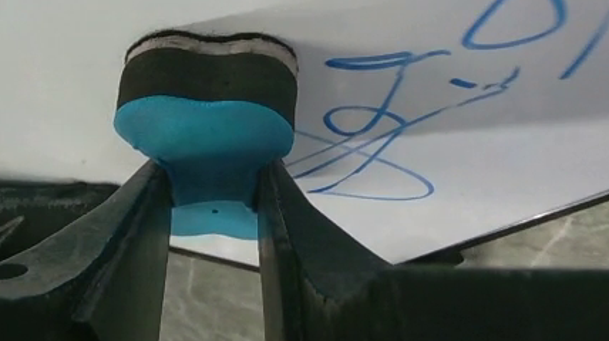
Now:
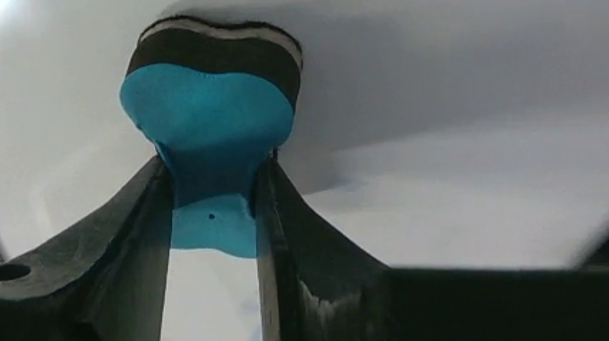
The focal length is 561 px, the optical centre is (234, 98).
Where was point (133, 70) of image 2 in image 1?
moved
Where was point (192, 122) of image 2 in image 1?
moved
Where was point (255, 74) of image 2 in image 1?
moved
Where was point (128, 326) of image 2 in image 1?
on the gripper
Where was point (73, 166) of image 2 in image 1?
out of view
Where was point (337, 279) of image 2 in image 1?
on the gripper
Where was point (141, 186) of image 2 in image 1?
on the gripper
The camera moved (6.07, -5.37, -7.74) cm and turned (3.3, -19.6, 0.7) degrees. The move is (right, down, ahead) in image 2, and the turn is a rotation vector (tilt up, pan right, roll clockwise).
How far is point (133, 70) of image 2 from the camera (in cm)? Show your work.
In image 1: it moved, so can't triangulate
Depth ~ 11.6 cm
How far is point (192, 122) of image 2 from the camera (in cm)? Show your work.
In image 1: it moved, so can't triangulate
Depth ~ 12.0 cm
